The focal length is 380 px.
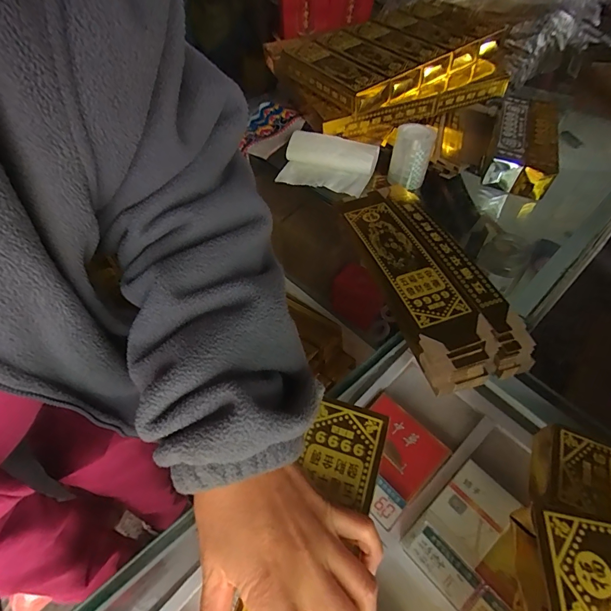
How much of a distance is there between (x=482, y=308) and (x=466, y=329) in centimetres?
3.1

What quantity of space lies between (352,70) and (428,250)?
333mm

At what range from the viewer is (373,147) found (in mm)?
536

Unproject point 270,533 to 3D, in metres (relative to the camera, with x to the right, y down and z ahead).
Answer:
(-0.019, 0.126, 0.208)

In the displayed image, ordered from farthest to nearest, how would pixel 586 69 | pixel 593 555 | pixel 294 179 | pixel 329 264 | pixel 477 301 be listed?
pixel 586 69 → pixel 329 264 → pixel 294 179 → pixel 477 301 → pixel 593 555

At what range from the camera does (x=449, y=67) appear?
1.875 ft

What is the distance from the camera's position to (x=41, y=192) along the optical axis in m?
0.186

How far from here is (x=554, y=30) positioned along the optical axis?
0.647 m

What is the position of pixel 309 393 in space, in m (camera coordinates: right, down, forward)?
(0.003, 0.058, 0.247)

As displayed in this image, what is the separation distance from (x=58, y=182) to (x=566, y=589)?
334mm

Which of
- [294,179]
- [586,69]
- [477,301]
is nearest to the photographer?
[477,301]

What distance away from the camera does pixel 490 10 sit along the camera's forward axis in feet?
2.279

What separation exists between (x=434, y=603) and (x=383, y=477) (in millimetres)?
101

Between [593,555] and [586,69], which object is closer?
[593,555]

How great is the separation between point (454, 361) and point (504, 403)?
0.244 ft

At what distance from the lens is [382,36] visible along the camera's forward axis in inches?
24.28

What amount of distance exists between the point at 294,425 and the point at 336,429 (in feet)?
0.295

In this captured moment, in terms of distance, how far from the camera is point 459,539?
1.016 feet

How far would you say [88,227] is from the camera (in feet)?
0.717

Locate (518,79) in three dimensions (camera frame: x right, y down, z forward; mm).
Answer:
(377, -401, 667)

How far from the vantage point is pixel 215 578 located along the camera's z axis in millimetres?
215

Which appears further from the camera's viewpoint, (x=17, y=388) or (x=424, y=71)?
(x=424, y=71)

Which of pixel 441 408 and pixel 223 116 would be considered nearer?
pixel 223 116
